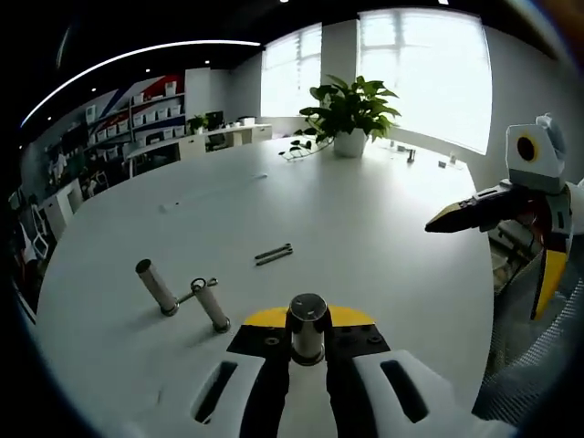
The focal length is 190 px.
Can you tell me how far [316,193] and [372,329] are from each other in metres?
0.361

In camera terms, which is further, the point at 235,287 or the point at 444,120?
the point at 444,120

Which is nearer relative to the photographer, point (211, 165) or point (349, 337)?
point (349, 337)

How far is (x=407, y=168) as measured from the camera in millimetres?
698

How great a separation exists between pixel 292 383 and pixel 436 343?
14.3cm

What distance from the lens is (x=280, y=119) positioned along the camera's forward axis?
3.438m

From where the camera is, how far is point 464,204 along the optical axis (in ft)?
0.509

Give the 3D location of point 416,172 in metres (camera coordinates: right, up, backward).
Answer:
(0.444, 0.198, -0.654)

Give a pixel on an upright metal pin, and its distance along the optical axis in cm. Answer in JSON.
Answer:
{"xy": [307, 315], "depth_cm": 9.6}

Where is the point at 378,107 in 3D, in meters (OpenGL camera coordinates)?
(0.279, 0.438, -0.597)

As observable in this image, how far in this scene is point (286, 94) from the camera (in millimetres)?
3111

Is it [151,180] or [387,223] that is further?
[151,180]

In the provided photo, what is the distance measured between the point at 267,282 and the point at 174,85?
5.572 m

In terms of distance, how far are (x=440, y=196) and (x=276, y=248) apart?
0.488m

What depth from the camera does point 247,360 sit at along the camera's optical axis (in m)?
0.055

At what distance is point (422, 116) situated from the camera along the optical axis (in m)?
1.707

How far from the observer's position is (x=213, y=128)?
302.0 cm

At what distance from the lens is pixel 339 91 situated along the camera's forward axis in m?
0.648
